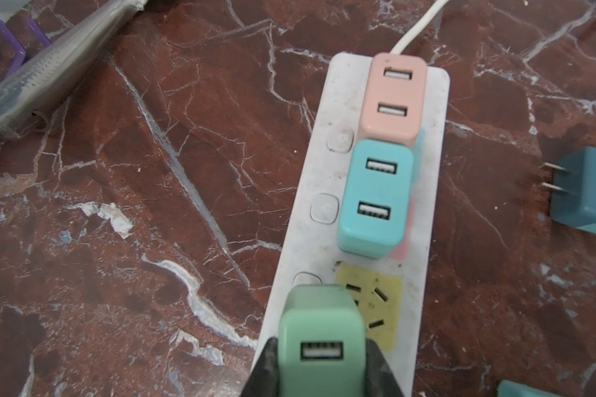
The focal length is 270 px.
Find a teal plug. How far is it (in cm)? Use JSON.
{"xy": [374, 197], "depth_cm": 10.8}
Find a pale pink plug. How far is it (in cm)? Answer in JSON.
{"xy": [395, 99], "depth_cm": 11.8}
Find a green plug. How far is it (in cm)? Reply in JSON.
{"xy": [320, 354], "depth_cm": 7.6}
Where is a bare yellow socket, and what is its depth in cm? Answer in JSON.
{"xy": [372, 304], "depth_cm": 13.9}
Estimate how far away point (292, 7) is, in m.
0.237
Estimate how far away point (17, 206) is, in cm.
20.3
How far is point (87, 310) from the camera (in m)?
0.179
